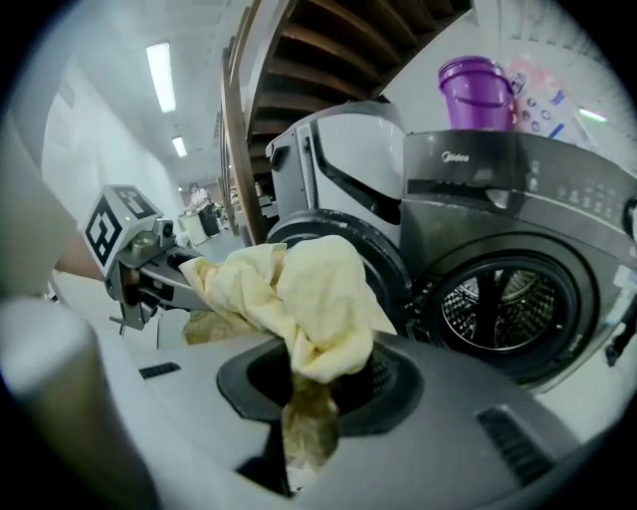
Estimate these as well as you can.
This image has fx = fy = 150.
[request] Depth of the spot at pixel 354,233 from the viewer (meters)? Format: JSON
[reply] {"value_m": 0.297}
[request] How far is the spot at pixel 353,172 from where the picture was taken (meters)? Format: JSON
[reply] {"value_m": 0.487}
[request] Out of the spot at pixel 419,303 and the spot at pixel 368,192, which one is the farther away? Format: JSON
[reply] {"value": "spot at pixel 368,192"}
[request] Give the 3D distance separating the spot at pixel 353,172 and the spot at pixel 419,303. Use meters. Format: JSON
[reply] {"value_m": 0.461}
[request] the depth at the spot at pixel 235,179 (meters)? Format: JSON
[reply] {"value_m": 1.133}
[request] Can you tell how far the spot at pixel 212,218 is from the camera (meters)? Format: JSON
[reply] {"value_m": 3.371}
[request] Find the distance between the spot at pixel 263,125 and the camera. Use meters. Format: JSON
[reply] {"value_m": 1.040}
